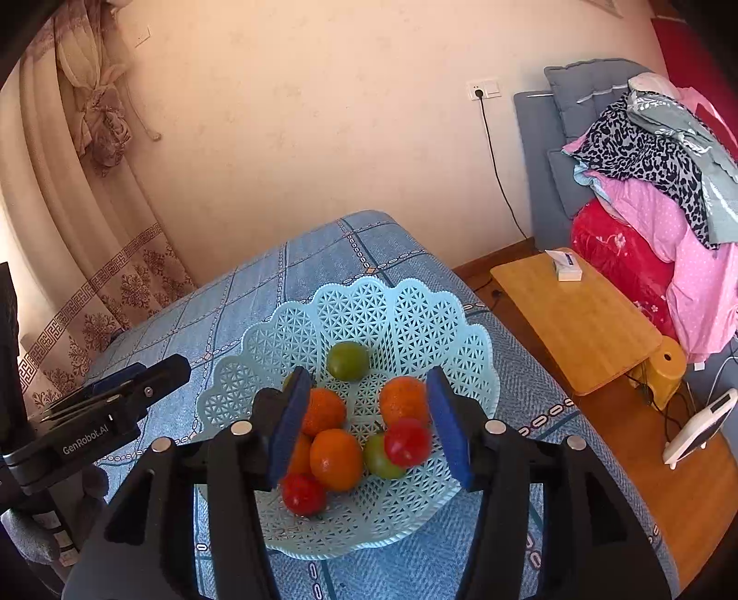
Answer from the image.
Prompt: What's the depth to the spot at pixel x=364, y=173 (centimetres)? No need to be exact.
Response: about 108 centimetres

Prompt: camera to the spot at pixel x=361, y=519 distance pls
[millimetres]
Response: about 121 millimetres

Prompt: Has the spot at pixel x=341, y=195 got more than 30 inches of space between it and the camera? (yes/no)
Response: yes

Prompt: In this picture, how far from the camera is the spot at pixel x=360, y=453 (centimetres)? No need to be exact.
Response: about 15 centimetres

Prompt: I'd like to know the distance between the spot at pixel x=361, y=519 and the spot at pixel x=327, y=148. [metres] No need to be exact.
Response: about 1.14 metres

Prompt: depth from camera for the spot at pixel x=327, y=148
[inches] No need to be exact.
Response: about 39 inches

